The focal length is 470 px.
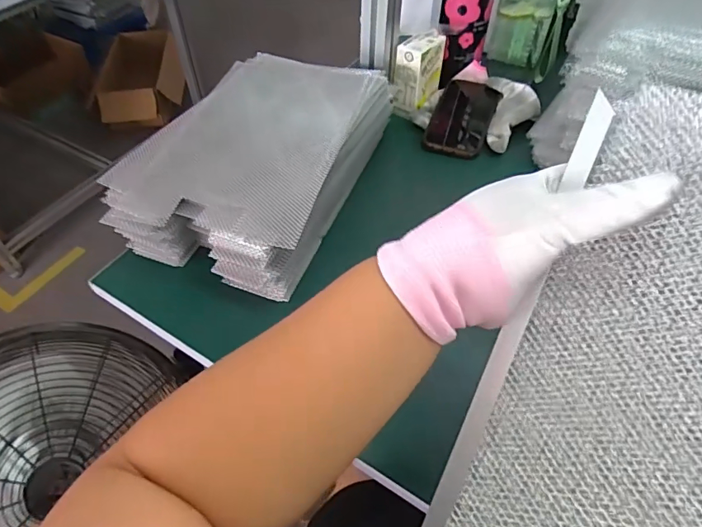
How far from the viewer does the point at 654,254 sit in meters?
0.269

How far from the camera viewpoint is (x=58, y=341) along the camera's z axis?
752 millimetres

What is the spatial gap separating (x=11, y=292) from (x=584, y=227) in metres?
1.697

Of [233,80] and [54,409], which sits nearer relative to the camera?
[233,80]

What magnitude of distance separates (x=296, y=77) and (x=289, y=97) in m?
0.044

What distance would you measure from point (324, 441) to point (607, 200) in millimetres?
187

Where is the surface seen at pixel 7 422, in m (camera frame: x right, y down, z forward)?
(-0.479, 0.221, 0.624)

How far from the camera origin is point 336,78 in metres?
0.637

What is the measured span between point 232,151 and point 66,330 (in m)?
0.470

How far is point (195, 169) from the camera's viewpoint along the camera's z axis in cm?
53.4

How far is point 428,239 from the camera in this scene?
0.825 feet

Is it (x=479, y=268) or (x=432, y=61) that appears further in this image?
(x=432, y=61)

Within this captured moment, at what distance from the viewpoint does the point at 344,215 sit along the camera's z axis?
60.0 centimetres

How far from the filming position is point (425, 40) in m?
0.681

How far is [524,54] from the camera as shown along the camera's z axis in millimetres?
762

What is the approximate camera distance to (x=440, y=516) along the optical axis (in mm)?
286

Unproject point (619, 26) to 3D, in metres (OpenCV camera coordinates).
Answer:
(0.303, -0.270, 0.567)

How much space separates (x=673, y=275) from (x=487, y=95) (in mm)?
561

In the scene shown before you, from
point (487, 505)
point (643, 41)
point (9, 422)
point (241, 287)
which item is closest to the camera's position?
point (487, 505)

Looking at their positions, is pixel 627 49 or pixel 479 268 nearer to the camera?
pixel 479 268

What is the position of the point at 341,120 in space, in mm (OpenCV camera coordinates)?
(-13, -176, 582)

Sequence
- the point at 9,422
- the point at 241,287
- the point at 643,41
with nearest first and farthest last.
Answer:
the point at 241,287
the point at 643,41
the point at 9,422

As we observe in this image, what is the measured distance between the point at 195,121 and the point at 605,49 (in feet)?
1.578
